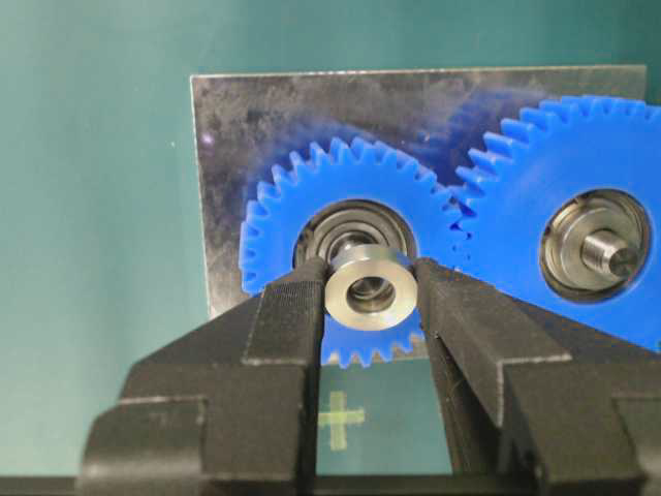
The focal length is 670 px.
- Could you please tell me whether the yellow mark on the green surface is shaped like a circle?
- No, it's shaped like a cross.
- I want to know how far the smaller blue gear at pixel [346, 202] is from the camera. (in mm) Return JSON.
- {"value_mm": 182}
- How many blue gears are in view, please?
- Two
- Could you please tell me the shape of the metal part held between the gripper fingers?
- A round ring
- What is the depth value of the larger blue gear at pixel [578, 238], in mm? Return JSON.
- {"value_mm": 187}
